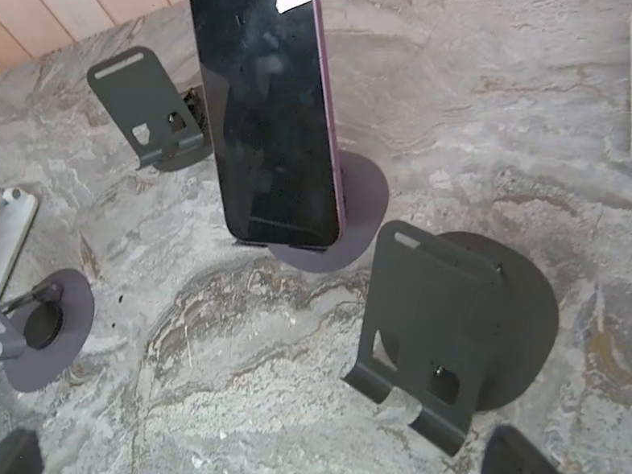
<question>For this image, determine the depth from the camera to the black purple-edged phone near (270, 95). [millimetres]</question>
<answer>Somewhere near 267 mm.</answer>
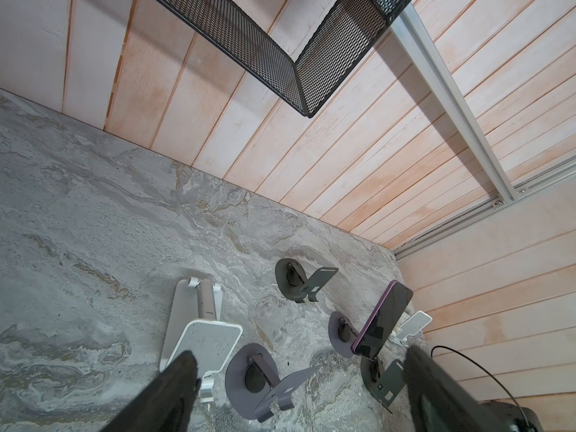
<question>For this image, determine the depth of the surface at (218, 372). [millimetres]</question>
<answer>Somewhere near 296 mm.</answer>
